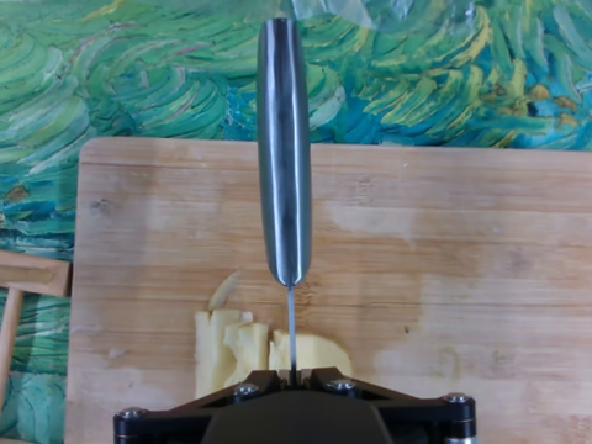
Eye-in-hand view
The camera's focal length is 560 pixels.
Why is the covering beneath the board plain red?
The covering is not plain red; it has a swirling pattern of green, blue and yellow.
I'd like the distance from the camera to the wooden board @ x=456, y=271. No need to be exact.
338 mm
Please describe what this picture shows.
A gripper holds a knife with a metallic handle above a wooden board bearing pale yellow cut pieces of food, with a colourful swirl-patterned covering beneath.
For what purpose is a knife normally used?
Cutting or slicing food.
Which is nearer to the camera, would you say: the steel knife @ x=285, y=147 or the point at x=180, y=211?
The steel knife @ x=285, y=147
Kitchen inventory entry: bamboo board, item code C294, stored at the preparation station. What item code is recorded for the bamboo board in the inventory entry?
The recorded item code is C294.
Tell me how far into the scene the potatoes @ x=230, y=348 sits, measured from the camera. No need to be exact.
331 mm
